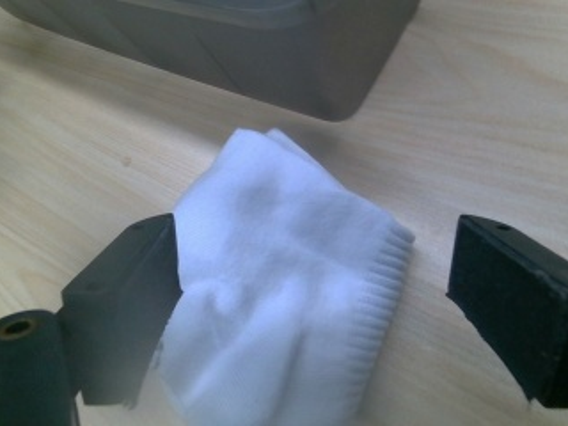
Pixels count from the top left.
Is point 419,378 more in the foreground than point 126,149? Return a boolean.
=> true
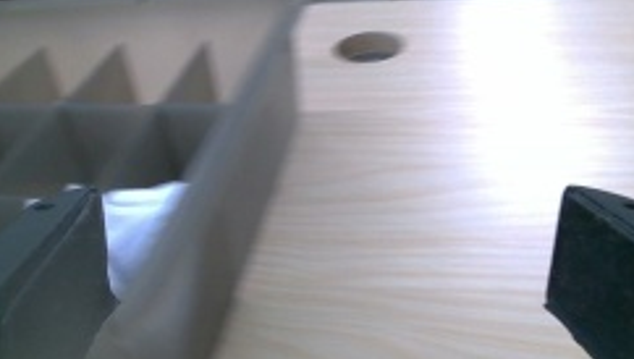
Is point 35,132 more in the foreground than point 457,355? Return a boolean.
=> false
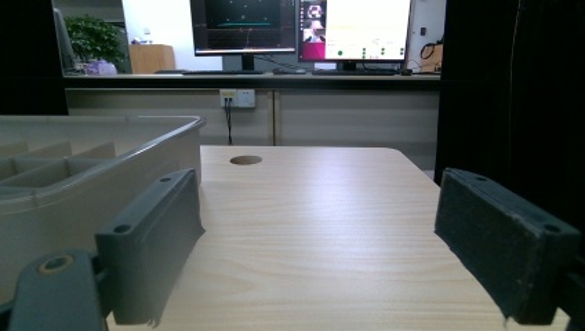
Is point 348,133 more in the foreground than point 341,275? Return a boolean.
=> false
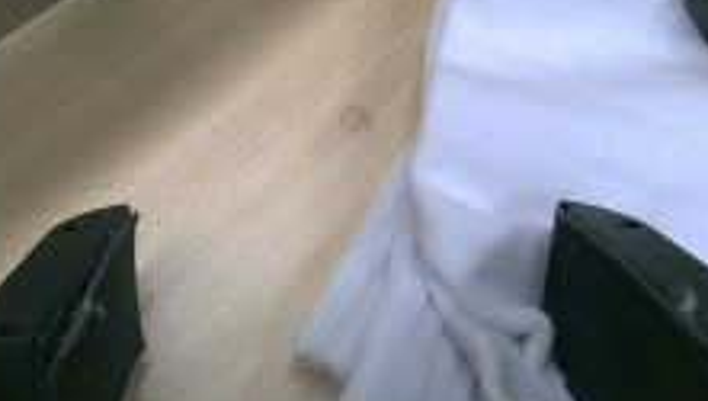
Is point 168,107 more in the foreground than point 430,181? Return a boolean.
=> false
